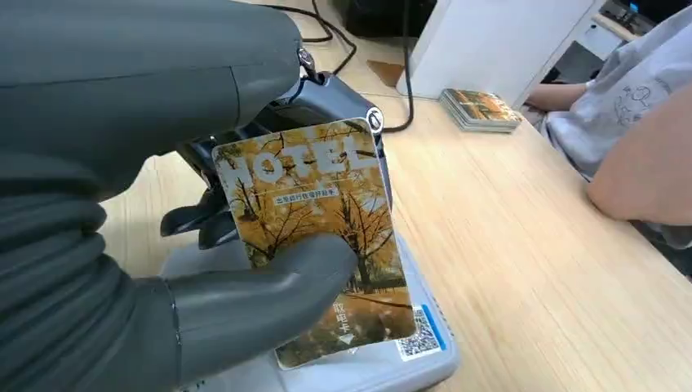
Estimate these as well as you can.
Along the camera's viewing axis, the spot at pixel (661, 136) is 29.2 cm out.
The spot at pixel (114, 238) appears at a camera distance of 16.0 cm.
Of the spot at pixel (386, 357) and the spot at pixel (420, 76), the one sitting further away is the spot at pixel (420, 76).
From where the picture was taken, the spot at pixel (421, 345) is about 15.3 cm away.
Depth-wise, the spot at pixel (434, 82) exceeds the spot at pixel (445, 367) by 21.0 cm.
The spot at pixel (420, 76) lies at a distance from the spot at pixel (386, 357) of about 28.3 cm.
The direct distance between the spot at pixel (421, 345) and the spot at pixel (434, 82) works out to 28.2 cm.
